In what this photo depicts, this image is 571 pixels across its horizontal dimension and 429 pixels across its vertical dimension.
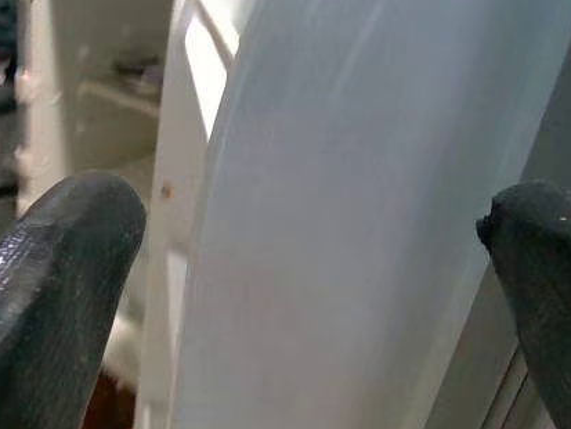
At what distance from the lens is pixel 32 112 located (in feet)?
2.609

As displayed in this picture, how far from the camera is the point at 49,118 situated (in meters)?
0.809

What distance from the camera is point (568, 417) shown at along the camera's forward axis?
8.2 centimetres

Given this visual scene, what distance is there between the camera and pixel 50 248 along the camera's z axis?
0.069 metres

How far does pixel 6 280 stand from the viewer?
6.4 cm

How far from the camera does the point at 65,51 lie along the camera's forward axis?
0.787 meters

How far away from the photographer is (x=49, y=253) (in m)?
0.068

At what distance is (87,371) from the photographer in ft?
0.251

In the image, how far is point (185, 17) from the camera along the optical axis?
0.447 meters
